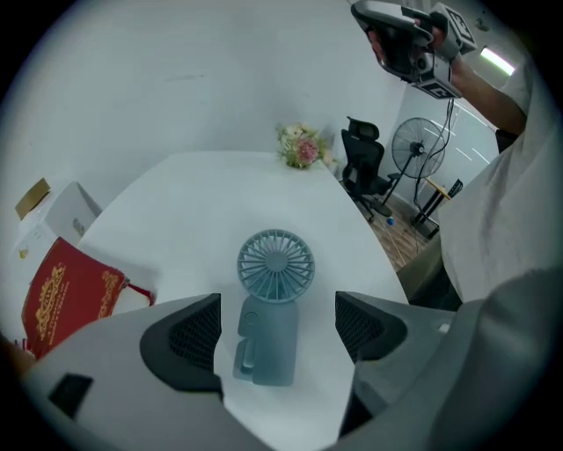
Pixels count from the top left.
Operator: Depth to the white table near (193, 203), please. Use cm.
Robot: 21.7
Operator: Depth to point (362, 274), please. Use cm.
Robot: 16.7
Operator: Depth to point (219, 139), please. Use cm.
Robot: 56.0
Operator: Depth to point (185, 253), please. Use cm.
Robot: 14.8
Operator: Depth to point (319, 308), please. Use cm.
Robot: 13.0
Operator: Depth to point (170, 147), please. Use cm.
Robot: 42.0
